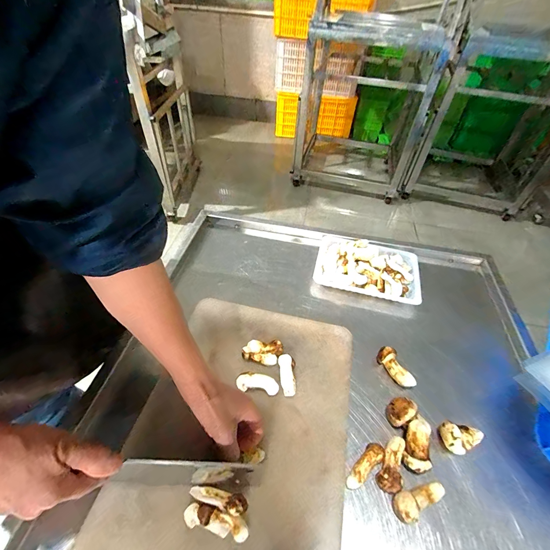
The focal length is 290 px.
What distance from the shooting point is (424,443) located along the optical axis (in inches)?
14.80

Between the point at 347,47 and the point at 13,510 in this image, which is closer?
the point at 13,510

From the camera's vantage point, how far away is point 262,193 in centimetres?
254.4

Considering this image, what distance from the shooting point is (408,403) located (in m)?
0.404

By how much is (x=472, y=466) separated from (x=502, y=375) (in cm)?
16.1

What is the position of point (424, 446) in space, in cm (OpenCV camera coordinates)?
(19.4, 22.4, 37.5)

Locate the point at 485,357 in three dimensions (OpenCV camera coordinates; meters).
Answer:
(0.367, 0.144, 0.502)

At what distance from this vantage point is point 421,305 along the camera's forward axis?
586 millimetres

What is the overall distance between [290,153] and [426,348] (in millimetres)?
2199

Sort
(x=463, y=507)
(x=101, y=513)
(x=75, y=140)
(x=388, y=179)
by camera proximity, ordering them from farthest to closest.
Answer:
(x=388, y=179)
(x=463, y=507)
(x=101, y=513)
(x=75, y=140)

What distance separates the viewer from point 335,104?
2.029m

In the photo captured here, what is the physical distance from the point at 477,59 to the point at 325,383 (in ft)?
6.511

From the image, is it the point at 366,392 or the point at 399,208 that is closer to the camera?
the point at 366,392

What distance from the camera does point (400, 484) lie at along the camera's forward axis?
1.166ft

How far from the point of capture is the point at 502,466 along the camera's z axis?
399 millimetres

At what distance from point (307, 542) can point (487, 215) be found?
190.6cm

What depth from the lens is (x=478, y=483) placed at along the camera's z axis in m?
0.386

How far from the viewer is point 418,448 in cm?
37.6

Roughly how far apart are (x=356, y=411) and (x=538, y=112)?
81.05 inches

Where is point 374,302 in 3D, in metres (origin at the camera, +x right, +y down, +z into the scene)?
(0.204, 0.057, 0.591)

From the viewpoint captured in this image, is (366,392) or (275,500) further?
(366,392)

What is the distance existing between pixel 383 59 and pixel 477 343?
72.70 inches

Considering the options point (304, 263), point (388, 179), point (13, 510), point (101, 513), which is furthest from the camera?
point (388, 179)
